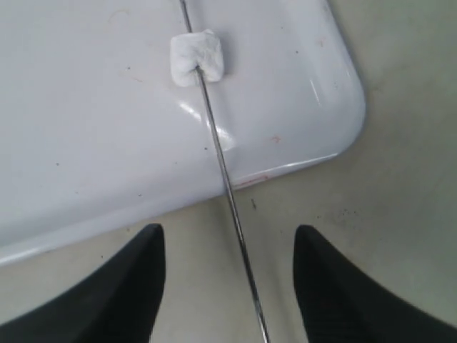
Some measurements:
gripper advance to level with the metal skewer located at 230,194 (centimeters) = 4.0
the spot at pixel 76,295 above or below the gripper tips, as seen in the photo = below
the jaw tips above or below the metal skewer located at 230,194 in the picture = below
